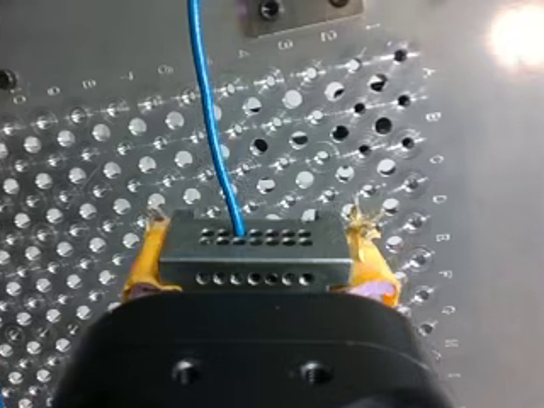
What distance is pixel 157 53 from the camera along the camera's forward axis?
0.815 feet

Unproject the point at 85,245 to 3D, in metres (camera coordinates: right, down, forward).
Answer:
(-0.105, 0.024, 0.284)

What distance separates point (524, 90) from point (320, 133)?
93 millimetres

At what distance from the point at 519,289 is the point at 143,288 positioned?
0.215 m

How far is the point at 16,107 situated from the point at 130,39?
0.242ft

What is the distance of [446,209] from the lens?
0.255 m

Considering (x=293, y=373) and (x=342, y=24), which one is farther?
(x=342, y=24)

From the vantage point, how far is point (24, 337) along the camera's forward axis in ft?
1.010

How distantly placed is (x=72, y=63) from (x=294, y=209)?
0.135 metres

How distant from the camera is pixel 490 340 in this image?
10.75 inches

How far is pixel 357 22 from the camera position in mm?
234

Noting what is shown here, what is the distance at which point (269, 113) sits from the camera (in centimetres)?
25.1

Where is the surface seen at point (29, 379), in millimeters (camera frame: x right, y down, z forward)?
(-153, 111, 317)

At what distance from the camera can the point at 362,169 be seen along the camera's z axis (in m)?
0.254

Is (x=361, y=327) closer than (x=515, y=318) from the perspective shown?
Yes

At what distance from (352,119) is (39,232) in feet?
0.603

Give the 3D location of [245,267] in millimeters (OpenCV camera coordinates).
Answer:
(-6, 14, 114)

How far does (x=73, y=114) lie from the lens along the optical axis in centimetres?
26.3

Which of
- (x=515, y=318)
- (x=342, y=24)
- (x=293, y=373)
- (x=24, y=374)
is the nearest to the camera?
(x=293, y=373)

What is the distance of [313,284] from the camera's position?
116 millimetres

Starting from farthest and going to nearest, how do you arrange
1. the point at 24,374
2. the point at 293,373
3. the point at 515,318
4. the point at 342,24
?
the point at 24,374, the point at 515,318, the point at 342,24, the point at 293,373

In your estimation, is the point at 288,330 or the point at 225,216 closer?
the point at 288,330

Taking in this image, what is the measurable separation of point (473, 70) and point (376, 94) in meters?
0.043
